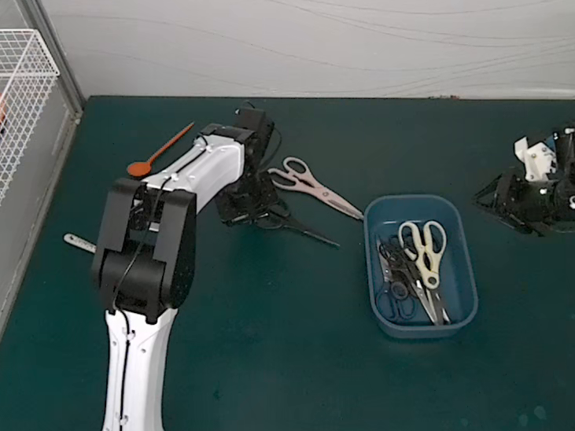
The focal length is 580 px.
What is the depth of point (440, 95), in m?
1.272
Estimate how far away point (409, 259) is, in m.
0.969
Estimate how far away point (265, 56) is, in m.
1.181
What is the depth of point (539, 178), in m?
0.823
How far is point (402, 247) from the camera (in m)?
0.978
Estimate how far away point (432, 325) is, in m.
0.909
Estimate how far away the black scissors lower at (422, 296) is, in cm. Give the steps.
Opposite edges: (405, 268), (438, 325)
Real size ~ 10.1 cm
Size in pixels = sqrt((438 - 405)**2 + (325 - 268)**2) = 66 px
Depth = focal length * real size / size in pixels = 580 * 10.1 / 66 = 88.8 cm
